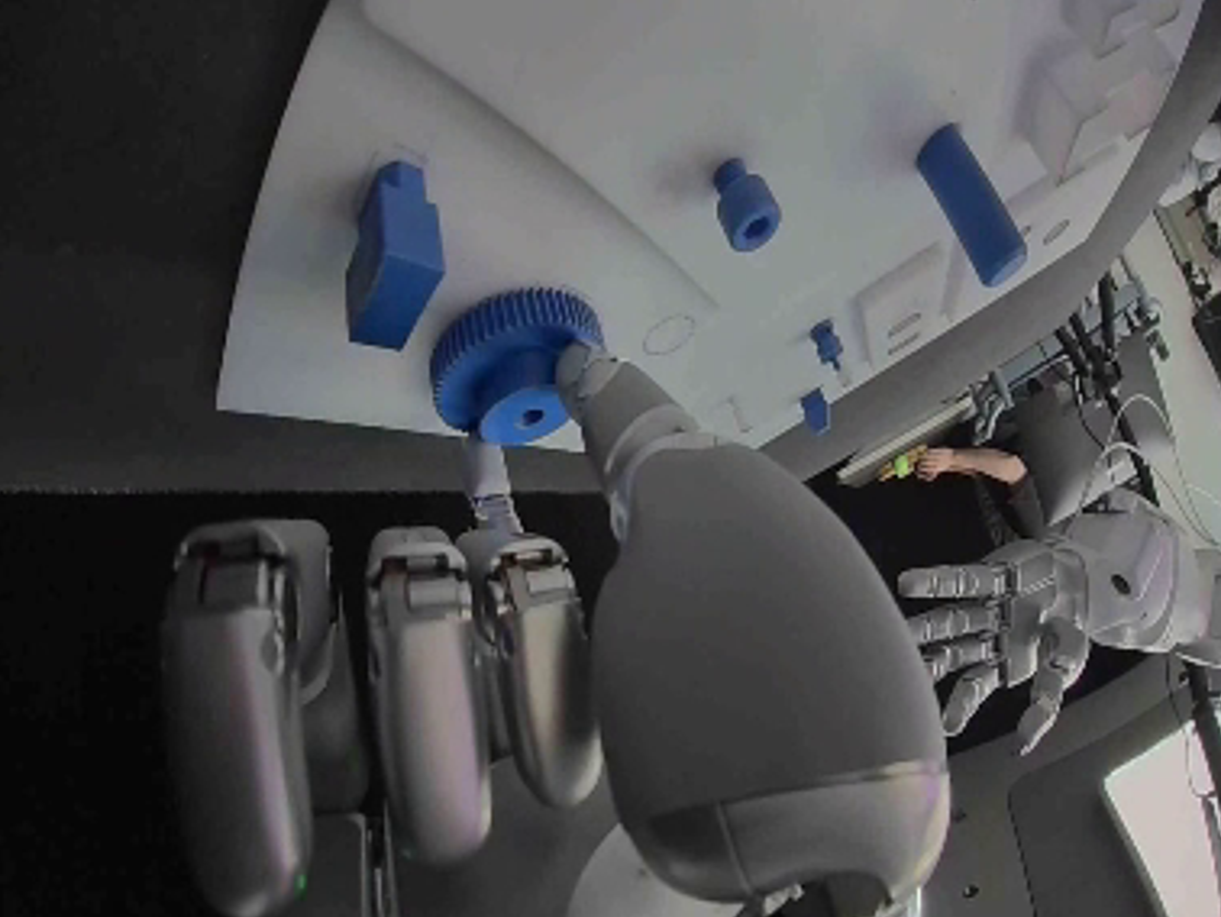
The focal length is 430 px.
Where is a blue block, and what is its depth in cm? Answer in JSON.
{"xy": [392, 250], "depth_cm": 6.3}
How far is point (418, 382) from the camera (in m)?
0.14
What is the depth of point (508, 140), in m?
0.08
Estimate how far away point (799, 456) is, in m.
0.51
